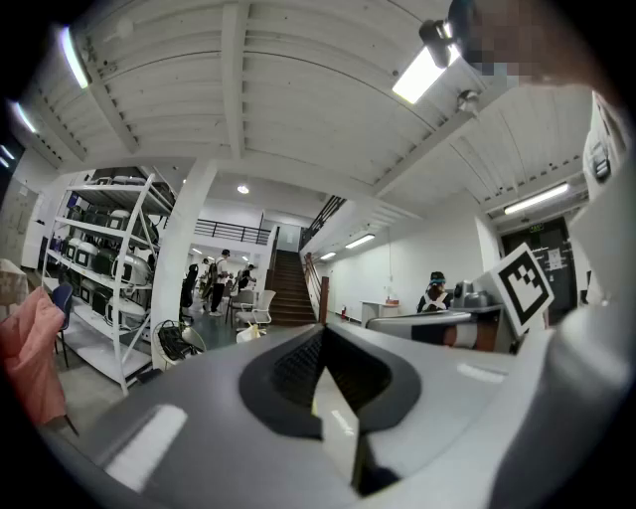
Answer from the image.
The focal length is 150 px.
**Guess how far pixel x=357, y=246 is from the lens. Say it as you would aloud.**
Four hundred sixty-six centimetres.

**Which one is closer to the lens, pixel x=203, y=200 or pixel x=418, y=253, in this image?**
Pixel x=203, y=200.

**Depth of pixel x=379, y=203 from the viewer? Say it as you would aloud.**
Two hundred eighteen centimetres.

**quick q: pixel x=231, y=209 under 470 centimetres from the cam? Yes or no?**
No.

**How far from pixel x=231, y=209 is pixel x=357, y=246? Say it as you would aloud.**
Six hundred thirteen centimetres.

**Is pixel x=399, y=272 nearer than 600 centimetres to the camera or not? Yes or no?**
Yes.

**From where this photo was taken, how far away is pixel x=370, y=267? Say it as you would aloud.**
Three hundred ninety centimetres.

